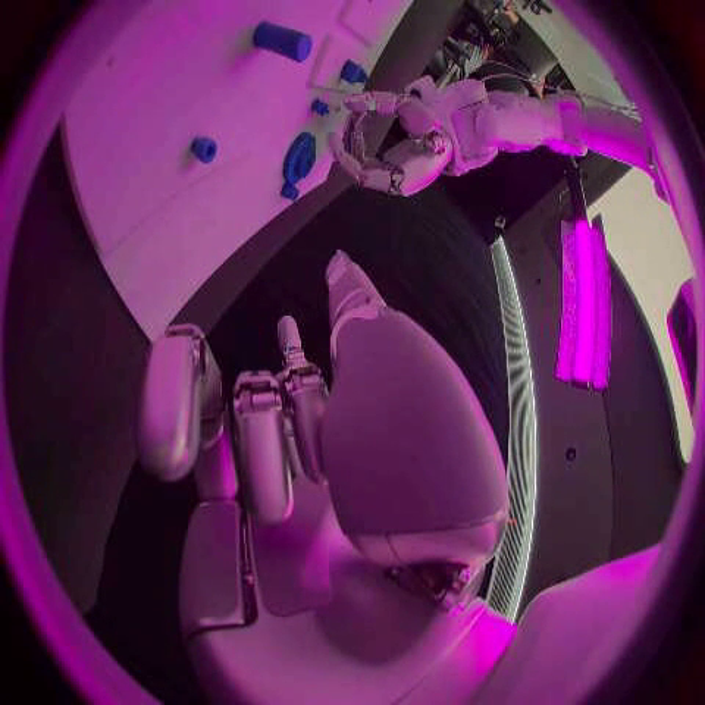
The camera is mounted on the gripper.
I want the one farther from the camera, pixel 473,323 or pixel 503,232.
pixel 503,232
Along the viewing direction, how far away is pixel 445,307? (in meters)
1.21 m
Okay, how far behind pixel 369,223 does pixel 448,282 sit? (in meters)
0.22 m
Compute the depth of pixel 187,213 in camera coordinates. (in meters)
0.12 m
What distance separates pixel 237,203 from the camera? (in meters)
0.17 m
